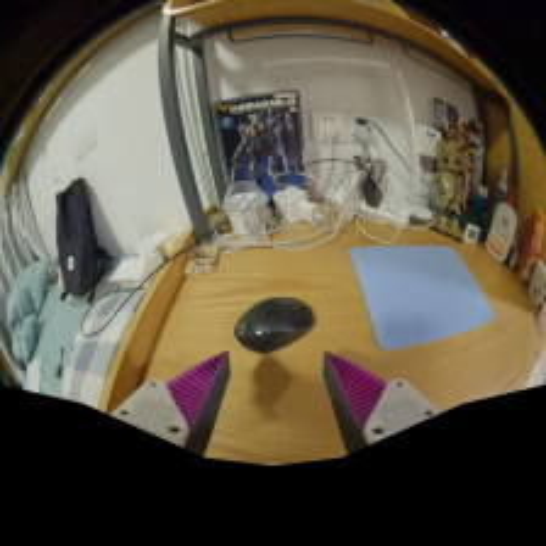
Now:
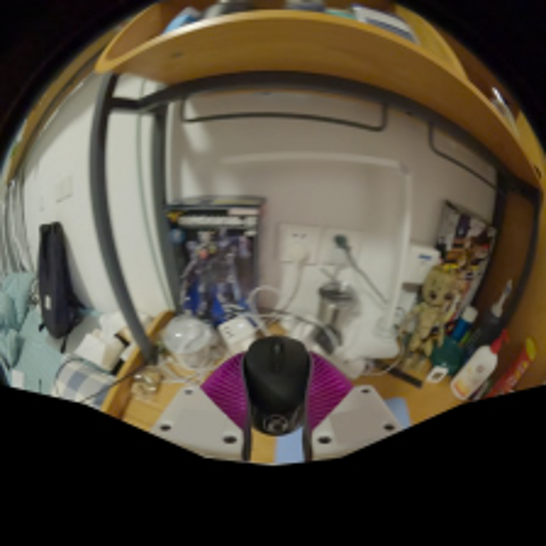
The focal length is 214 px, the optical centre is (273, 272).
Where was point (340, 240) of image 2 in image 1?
[361, 121]
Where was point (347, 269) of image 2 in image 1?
[371, 146]
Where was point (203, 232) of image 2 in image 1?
[251, 115]
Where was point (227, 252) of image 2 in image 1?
[275, 126]
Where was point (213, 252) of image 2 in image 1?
[261, 129]
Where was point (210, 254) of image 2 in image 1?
[259, 132]
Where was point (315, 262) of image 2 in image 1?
[344, 140]
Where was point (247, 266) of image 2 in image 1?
[293, 138]
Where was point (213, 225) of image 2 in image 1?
[260, 108]
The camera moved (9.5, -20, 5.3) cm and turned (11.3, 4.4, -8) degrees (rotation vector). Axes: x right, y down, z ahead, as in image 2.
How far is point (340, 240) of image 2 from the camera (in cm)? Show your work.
Match in image 1: (361, 121)
Lens distortion: too large to triangulate
Depth by eye ≈ 43.4 cm
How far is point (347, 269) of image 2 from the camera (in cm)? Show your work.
Match in image 1: (371, 146)
Lens distortion: too large to triangulate
Depth by eye ≈ 48.0 cm
